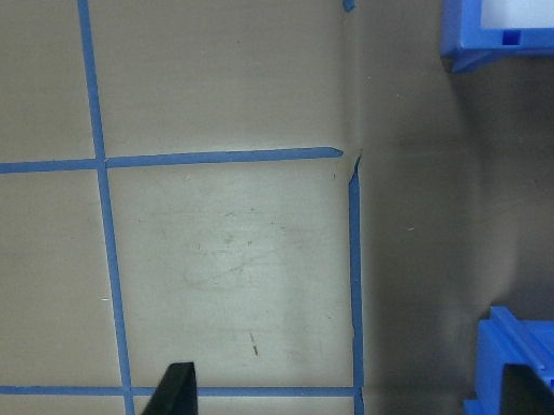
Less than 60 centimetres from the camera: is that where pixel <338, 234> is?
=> yes
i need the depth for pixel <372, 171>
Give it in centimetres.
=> Pixel <372, 171> sits about 44.9 centimetres away.
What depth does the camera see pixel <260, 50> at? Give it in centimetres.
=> The depth is 44.6 centimetres.
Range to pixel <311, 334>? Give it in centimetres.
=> Around 48.2 centimetres.
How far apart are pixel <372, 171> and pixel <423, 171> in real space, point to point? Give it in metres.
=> Around 0.046 metres, point to point.
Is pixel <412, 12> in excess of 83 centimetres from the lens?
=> no
